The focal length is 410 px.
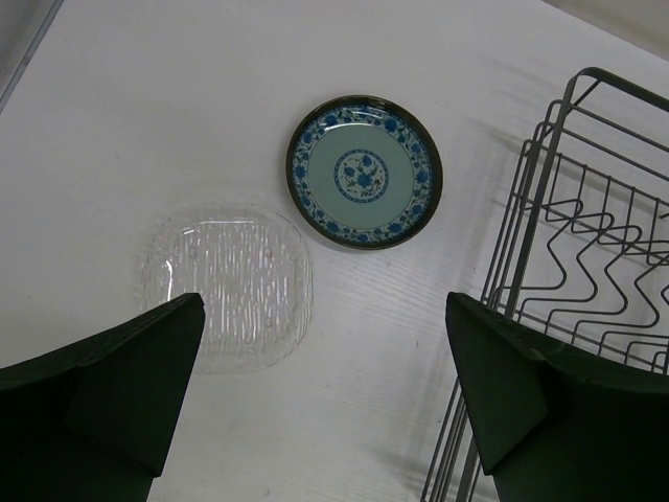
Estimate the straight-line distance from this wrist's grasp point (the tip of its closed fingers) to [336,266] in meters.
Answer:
0.230

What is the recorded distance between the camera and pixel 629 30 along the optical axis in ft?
1.571

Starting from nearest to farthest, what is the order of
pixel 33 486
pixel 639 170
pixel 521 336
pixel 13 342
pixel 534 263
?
1. pixel 33 486
2. pixel 521 336
3. pixel 13 342
4. pixel 534 263
5. pixel 639 170

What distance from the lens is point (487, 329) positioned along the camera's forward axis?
10.5cm

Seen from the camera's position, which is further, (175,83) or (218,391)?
(175,83)

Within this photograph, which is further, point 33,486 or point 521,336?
point 521,336

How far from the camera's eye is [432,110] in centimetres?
41.9

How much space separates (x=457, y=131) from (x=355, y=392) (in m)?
0.279

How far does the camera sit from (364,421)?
364mm

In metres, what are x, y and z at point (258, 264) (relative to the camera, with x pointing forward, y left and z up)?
(0.367, 0.070, -0.006)

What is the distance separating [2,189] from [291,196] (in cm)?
24.1

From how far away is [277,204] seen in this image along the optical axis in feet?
1.238

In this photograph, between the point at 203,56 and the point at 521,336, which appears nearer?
the point at 521,336

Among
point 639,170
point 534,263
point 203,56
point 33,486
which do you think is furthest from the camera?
point 639,170

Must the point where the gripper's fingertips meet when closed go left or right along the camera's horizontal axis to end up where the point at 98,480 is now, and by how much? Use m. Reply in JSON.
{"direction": "left", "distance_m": 0.044}

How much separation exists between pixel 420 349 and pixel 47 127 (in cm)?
38.7

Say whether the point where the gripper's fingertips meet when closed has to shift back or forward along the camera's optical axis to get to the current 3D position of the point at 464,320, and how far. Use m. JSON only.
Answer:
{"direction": "back", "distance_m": 0.025}

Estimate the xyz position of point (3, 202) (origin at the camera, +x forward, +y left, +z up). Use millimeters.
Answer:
(338, 279, 46)

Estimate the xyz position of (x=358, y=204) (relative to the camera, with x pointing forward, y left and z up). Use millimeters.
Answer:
(389, -20, 50)

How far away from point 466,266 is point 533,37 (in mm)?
278

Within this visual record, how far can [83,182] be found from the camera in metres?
0.351

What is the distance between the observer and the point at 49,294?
0.334m

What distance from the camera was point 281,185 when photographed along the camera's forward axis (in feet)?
1.249

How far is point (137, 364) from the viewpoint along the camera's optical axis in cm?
10.1

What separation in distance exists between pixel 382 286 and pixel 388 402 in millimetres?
105

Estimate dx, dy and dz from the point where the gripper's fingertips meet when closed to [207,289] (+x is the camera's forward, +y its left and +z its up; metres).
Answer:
(0.207, 0.107, -0.012)

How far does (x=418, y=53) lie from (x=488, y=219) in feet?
0.616
